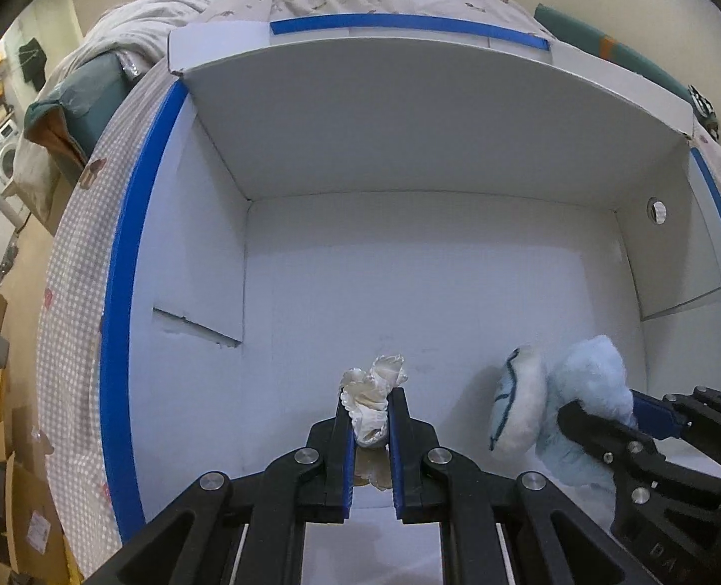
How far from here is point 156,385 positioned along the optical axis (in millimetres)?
93

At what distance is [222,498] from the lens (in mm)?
58

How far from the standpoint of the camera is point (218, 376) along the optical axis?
0.15 m

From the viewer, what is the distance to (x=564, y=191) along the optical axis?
0.668 ft

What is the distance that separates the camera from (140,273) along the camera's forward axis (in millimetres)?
89

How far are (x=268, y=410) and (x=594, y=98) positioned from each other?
10.80 inches

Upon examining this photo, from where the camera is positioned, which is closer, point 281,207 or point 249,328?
point 249,328

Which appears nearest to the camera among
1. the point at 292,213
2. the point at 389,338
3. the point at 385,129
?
the point at 385,129

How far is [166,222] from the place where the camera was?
0.11 m

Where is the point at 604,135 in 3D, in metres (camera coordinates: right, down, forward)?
(0.158, -0.108, 0.136)

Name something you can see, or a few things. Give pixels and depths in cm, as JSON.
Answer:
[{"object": "small cream-white soft toy", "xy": [373, 393], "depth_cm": 10.7}, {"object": "white cardboard box", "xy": [425, 285], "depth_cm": 19.8}]

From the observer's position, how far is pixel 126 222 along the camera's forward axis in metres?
0.08

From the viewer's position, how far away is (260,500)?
5.8 cm

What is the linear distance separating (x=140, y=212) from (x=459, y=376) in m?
0.19

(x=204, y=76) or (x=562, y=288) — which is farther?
(x=562, y=288)

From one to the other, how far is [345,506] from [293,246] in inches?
6.83

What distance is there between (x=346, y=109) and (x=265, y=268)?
11.6 cm

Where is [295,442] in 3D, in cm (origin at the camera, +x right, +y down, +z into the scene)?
(-4.0, 9.0, 16.9)
